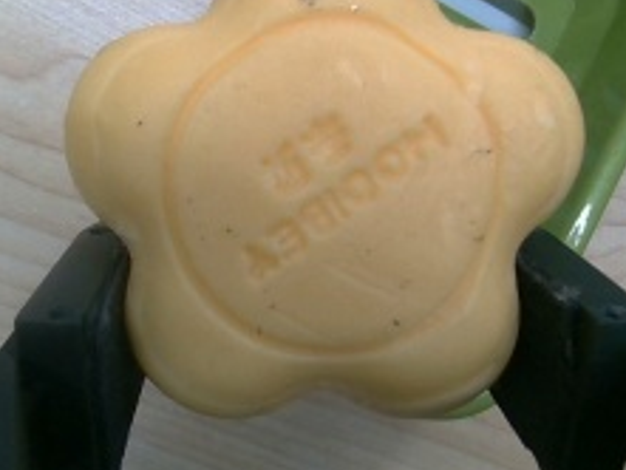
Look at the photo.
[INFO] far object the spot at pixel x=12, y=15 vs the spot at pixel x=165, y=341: spot at pixel x=12, y=15
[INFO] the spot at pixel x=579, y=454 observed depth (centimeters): 7.7
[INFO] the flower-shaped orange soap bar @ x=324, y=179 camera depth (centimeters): 6.9
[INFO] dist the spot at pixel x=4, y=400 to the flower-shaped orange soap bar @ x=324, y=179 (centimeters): 4.1
